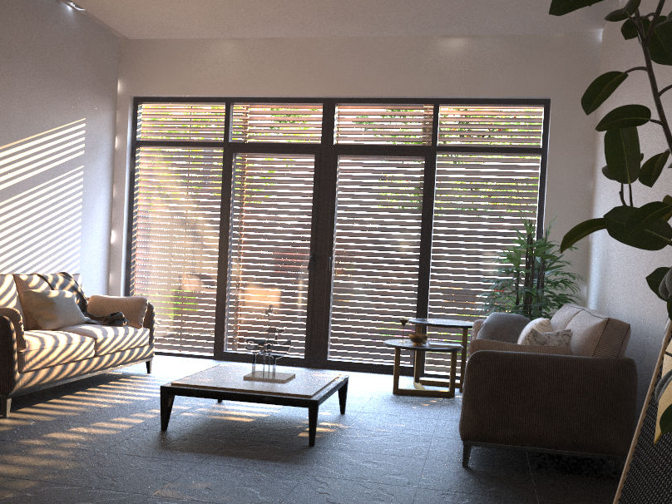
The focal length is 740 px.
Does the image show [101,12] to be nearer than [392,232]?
Yes

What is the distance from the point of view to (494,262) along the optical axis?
767cm

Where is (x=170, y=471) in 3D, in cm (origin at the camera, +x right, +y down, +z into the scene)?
(-88, 116, 383)

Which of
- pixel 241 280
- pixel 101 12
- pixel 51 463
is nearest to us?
pixel 51 463

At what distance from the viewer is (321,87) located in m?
7.89

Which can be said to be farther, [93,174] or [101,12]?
[93,174]

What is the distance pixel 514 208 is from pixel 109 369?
4286 millimetres

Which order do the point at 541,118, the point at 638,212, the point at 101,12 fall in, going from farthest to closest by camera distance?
the point at 541,118
the point at 101,12
the point at 638,212

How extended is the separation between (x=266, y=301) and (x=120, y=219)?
6.26ft

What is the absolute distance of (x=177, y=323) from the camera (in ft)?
27.3

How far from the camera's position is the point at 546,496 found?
375 centimetres

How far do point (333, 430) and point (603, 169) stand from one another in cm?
309

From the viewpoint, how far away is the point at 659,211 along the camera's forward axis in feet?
6.15

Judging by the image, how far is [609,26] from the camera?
694 centimetres

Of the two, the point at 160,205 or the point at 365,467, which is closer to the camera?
the point at 365,467

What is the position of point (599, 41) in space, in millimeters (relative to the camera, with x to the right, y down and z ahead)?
(2580, -2064, 7363)

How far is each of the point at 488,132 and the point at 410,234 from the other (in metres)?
1.32

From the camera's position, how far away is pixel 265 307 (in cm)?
813

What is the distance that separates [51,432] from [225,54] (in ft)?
16.1

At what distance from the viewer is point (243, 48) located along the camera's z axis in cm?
807

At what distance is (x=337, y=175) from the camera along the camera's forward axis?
794 centimetres

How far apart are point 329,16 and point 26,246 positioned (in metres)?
3.52

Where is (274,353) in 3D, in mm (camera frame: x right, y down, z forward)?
(-436, 711, 5148)
